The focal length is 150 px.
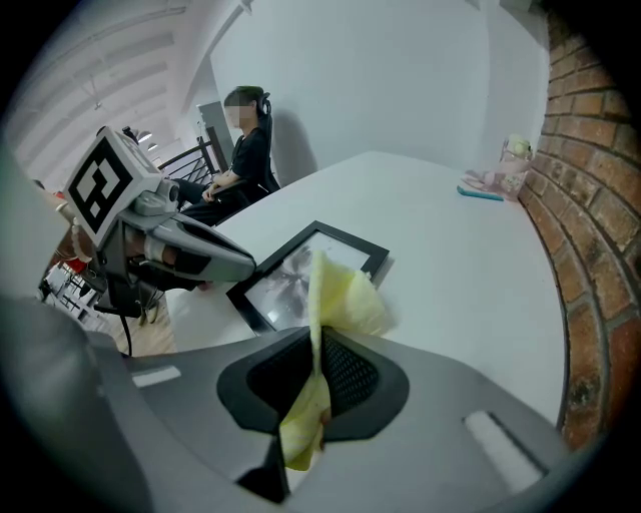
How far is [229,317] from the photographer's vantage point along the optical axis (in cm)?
14.5

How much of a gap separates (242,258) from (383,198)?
0.258 metres

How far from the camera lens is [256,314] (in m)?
0.134

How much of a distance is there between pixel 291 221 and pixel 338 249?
10.6 cm

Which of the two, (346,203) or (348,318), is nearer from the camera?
(348,318)

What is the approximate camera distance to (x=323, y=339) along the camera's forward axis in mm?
97

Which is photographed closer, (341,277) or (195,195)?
(341,277)

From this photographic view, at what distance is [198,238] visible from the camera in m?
0.122

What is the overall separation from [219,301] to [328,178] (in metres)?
0.354

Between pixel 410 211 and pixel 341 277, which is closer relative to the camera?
pixel 341 277

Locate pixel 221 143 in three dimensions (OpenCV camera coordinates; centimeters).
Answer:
(-198.4, -229.6, 242.9)

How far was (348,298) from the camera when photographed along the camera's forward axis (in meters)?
0.109

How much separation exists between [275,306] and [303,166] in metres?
1.226

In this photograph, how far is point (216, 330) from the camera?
0.135 m

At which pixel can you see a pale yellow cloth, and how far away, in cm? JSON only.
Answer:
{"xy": [336, 301], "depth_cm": 10.7}

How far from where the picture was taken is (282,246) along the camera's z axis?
0.628ft

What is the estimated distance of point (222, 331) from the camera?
13.4cm

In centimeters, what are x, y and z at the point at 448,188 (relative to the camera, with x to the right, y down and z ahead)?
(31.8, -15.8, 28.3)
